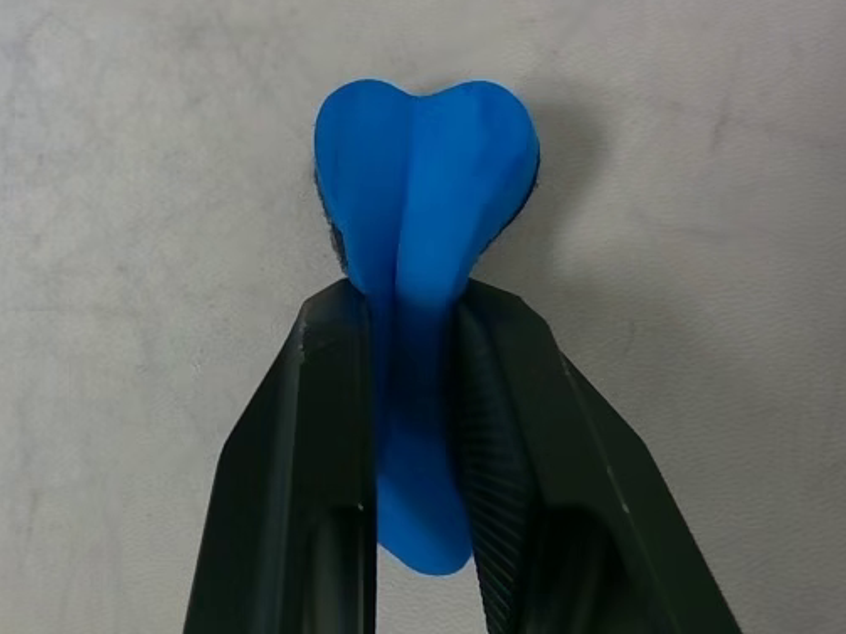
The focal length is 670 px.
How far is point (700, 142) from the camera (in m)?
0.113
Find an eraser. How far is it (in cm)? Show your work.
Location: (424, 189)
Edges: (426, 96), (426, 572)
Size in pixels = 572 − 96 = 476 px
Actual size ≈ 6.7 cm
Distance = focal length × actual size / size in pixels = 670 × 6.7 / 476 = 9.4 cm
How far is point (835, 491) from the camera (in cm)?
10.2
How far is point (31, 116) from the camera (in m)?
0.126
